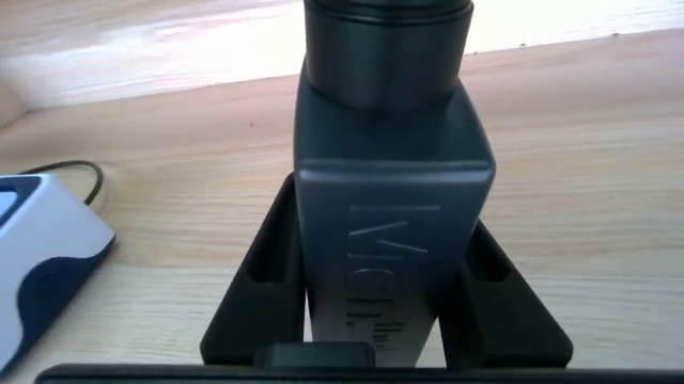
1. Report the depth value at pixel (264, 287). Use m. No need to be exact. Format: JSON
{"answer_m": 0.08}
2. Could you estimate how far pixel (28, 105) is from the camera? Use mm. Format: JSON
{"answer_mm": 523}
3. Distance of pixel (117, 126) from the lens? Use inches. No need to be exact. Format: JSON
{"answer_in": 17}
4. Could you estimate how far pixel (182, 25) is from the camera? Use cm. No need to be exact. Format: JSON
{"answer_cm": 40}
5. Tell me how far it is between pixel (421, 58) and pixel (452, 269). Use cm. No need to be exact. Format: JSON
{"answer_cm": 5}
